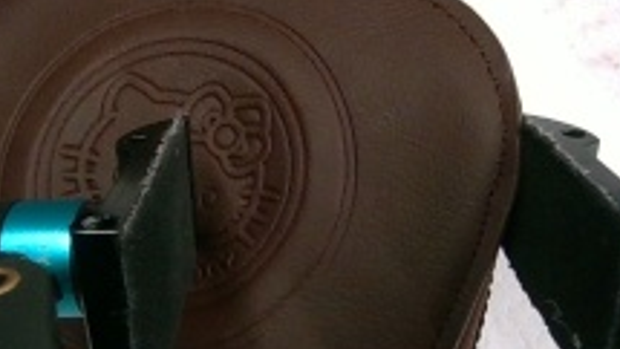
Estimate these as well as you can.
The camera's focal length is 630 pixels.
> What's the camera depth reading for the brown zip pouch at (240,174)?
0.098 meters
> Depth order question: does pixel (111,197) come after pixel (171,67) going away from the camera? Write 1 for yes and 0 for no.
0
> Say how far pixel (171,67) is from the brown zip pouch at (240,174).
0.023 meters
